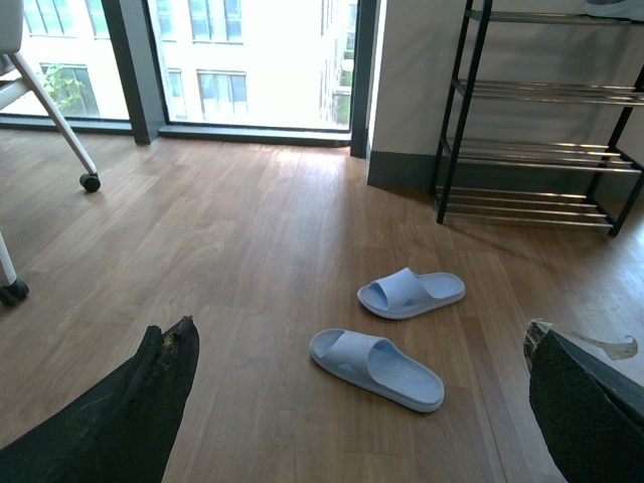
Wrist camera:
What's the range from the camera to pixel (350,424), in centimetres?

62.1 cm.

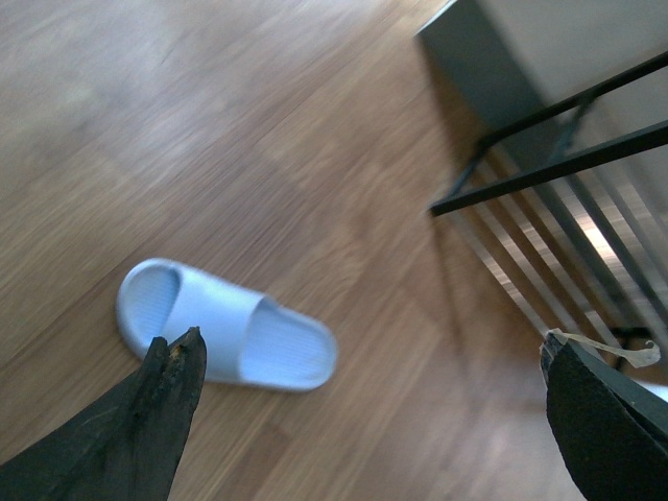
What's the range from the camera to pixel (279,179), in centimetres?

52.5 cm.

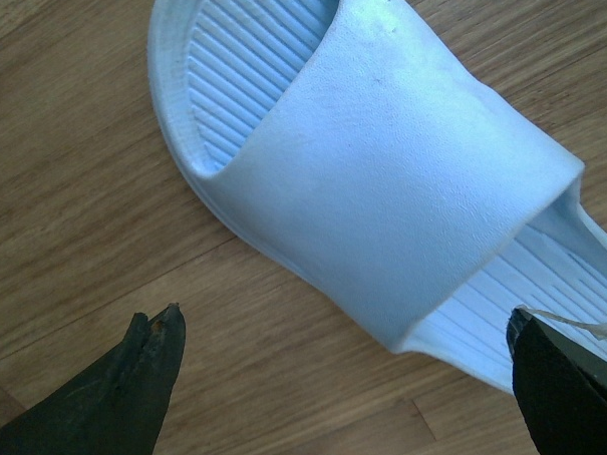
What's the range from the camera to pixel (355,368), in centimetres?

20.0 cm.

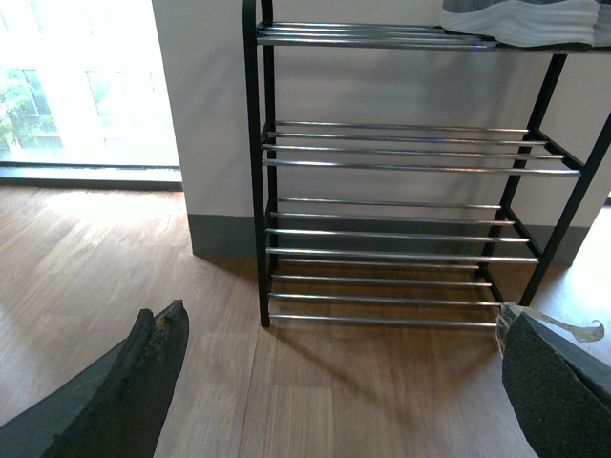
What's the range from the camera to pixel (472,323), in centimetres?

73.5 cm.

